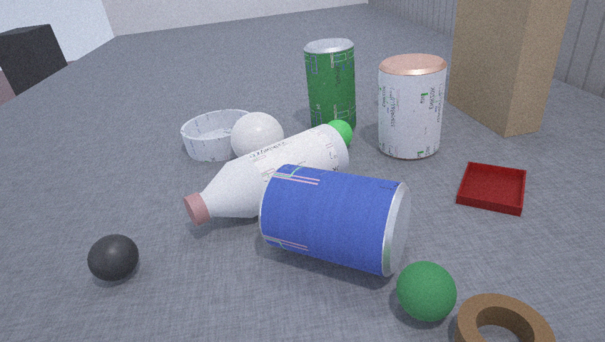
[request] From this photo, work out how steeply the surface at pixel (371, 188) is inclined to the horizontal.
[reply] 4 deg
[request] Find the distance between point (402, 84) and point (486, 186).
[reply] 5.4 inches
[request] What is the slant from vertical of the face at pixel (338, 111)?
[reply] 0 deg
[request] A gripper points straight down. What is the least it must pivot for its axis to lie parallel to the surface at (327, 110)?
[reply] 0 deg
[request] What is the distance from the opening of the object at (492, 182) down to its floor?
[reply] 0.3 inches
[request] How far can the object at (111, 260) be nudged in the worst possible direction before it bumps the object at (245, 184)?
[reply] 2.1 inches
